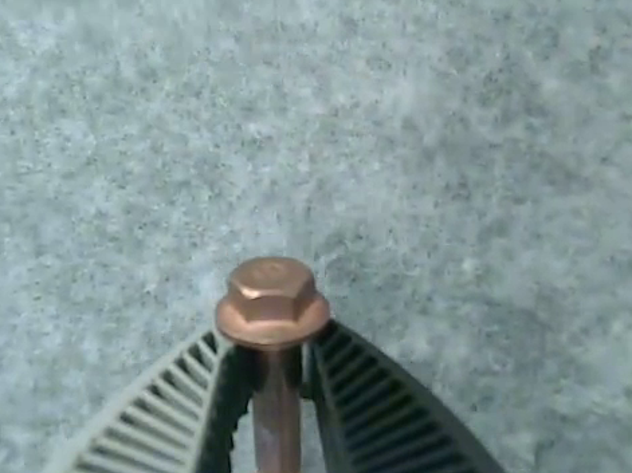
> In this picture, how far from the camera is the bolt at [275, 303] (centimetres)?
About 11.1 cm
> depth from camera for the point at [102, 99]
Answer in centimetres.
About 16.1 cm
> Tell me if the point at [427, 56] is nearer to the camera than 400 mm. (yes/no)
Yes
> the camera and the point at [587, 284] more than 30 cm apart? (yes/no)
No
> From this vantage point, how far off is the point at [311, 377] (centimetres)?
About 11.4 cm
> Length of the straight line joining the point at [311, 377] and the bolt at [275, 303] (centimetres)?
About 1.6 cm
